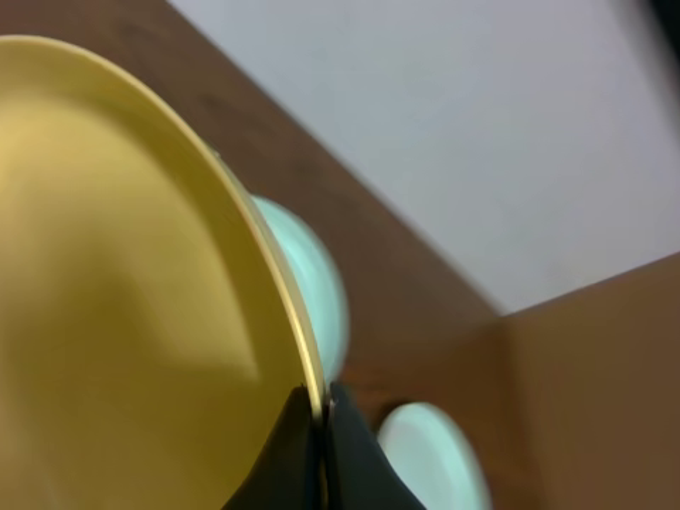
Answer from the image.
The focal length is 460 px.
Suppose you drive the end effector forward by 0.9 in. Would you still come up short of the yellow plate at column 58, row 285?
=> yes
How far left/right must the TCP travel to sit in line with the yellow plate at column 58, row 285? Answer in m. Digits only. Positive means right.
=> -0.078
